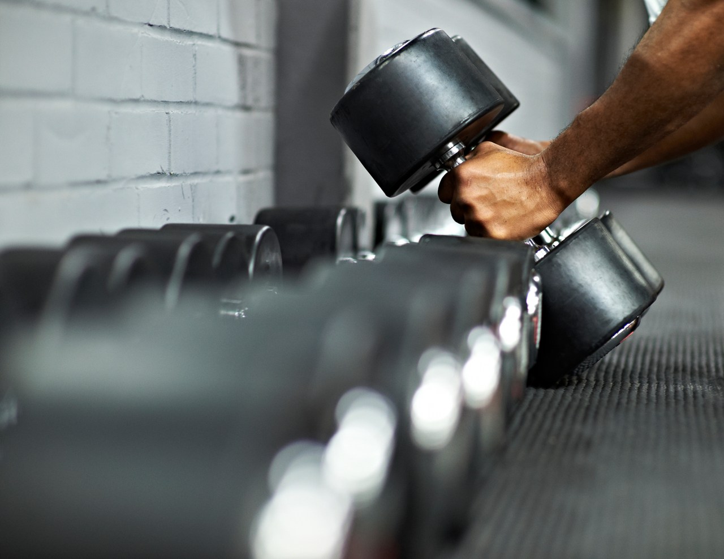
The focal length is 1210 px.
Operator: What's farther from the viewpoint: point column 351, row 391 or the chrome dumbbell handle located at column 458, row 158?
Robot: The chrome dumbbell handle located at column 458, row 158 is the more distant one.
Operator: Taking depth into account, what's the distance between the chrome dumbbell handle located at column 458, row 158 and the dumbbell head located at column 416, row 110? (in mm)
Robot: The distance is about 85 millimetres.
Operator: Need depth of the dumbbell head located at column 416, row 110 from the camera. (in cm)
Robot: Looks like 103.0 centimetres.
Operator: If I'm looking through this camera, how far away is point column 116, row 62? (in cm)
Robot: 101.2 centimetres, roughly.
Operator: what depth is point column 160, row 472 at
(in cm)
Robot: Looks like 65.1 centimetres.
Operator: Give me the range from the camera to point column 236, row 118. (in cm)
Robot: That's 129.8 centimetres.
